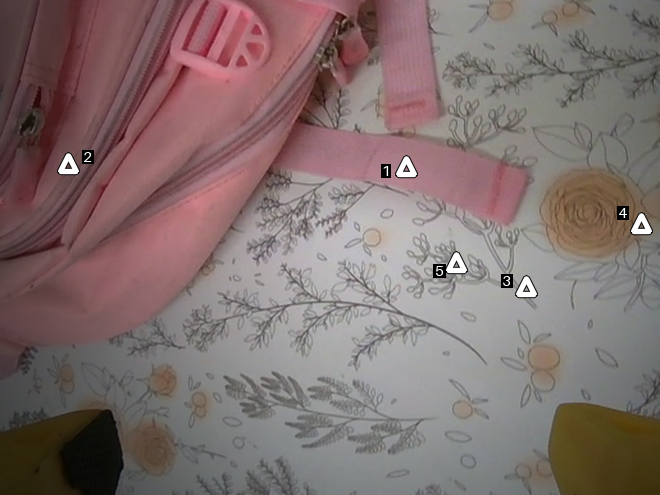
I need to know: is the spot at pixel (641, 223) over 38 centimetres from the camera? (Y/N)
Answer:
N.
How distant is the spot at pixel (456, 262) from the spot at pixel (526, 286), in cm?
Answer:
3.2
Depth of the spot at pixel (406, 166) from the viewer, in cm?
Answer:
24.2
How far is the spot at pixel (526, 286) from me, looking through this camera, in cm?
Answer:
22.2
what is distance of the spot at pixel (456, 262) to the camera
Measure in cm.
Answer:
23.3
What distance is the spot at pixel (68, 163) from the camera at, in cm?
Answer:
21.3
